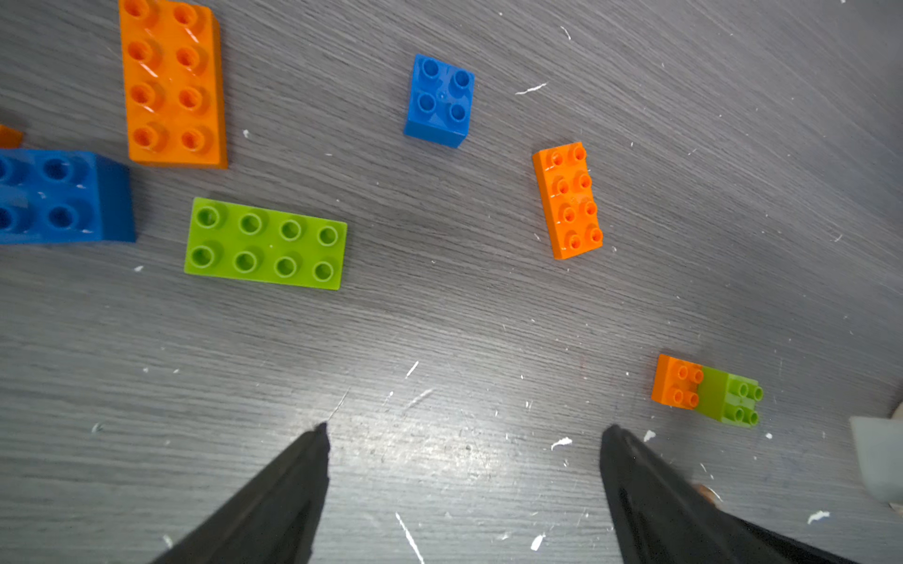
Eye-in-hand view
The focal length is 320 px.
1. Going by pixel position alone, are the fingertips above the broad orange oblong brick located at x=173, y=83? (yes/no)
No.
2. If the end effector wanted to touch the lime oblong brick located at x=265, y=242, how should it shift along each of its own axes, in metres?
In the end effector's own frame, reaching the lime oblong brick located at x=265, y=242 takes a move of 0.089 m to the left, 0.034 m up and 0.072 m forward.
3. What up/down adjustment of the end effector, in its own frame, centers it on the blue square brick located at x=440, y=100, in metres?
In the end effector's frame, the vertical correction needed to align with the blue square brick located at x=440, y=100 is 0.089 m up.
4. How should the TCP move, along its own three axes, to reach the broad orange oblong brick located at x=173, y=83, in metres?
Go 0.120 m to the left, 0.094 m up and 0.090 m forward.
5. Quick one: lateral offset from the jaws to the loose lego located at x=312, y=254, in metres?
Estimate: 0.070 m to the left.
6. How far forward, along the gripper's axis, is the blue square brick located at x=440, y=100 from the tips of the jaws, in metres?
Looks like 0.116 m.
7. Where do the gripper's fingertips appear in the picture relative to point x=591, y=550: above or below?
The gripper's fingertips appear above point x=591, y=550 in the picture.
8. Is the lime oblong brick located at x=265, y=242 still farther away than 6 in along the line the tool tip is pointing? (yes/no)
no
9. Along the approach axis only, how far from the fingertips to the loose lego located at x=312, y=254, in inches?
Something like 3.0 in.
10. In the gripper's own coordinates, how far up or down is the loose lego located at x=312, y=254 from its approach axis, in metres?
The TCP, moving up or down in the tool frame to center on the loose lego located at x=312, y=254, needs to go 0.027 m up.
